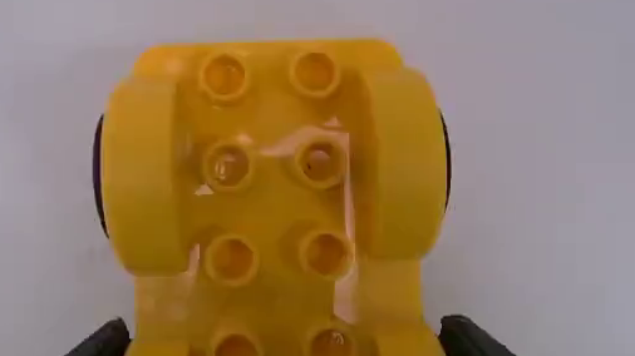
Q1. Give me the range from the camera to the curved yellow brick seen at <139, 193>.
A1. 6.7 cm

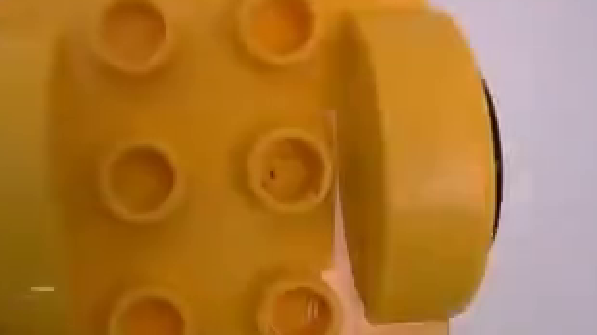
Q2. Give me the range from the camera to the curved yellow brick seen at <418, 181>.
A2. 6.8 cm

